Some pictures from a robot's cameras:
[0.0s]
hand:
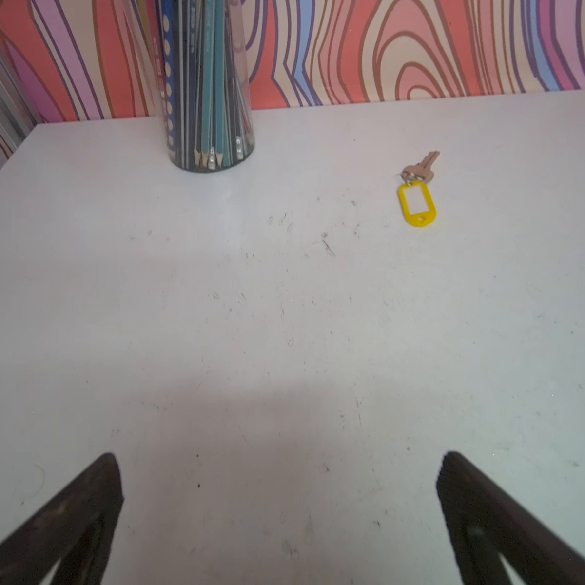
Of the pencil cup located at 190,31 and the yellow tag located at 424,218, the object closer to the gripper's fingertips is the yellow tag.
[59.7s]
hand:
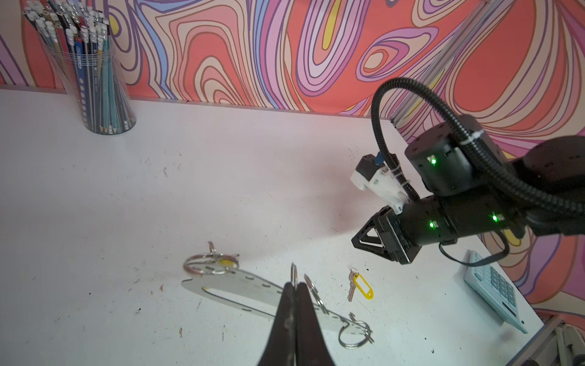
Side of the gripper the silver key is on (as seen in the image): right
